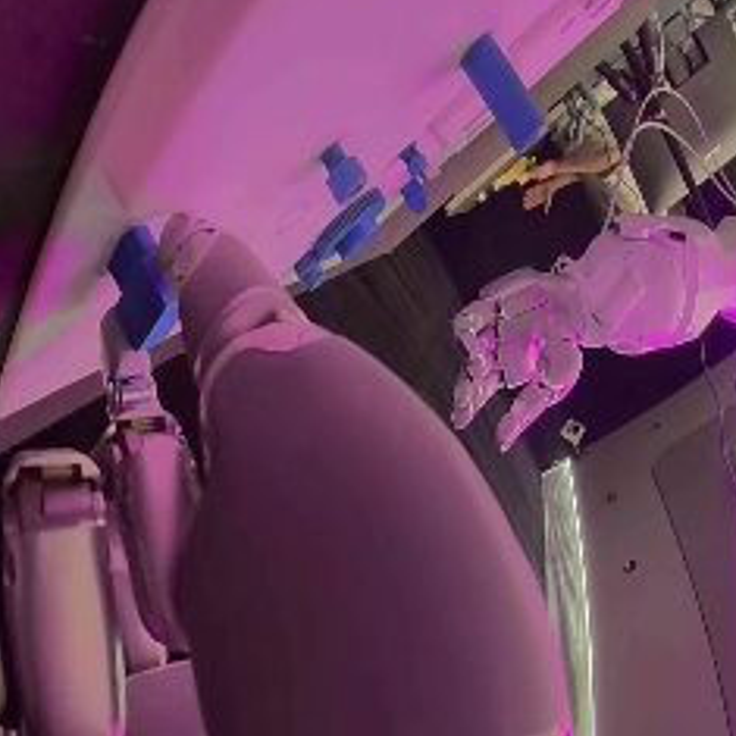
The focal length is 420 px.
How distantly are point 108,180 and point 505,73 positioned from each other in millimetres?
138

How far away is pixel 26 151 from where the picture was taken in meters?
0.059

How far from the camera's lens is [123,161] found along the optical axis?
7.7cm

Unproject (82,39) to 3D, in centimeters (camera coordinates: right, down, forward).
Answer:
(-4.4, -4.7, 5.2)

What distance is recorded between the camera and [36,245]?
8.2 cm

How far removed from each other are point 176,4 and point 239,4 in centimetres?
1.1

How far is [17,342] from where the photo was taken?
0.329 feet

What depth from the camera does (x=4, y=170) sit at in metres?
0.057

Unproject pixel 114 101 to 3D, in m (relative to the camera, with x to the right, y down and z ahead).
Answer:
(-0.047, -0.044, 0.067)

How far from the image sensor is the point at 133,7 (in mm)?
57

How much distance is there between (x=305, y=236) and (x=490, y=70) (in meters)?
0.140

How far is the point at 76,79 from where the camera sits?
0.190 feet

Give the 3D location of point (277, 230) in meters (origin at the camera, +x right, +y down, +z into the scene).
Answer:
(-0.043, -0.055, 0.204)

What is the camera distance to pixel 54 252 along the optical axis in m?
0.084

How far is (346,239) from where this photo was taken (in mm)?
300

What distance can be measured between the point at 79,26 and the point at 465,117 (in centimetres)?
25.5
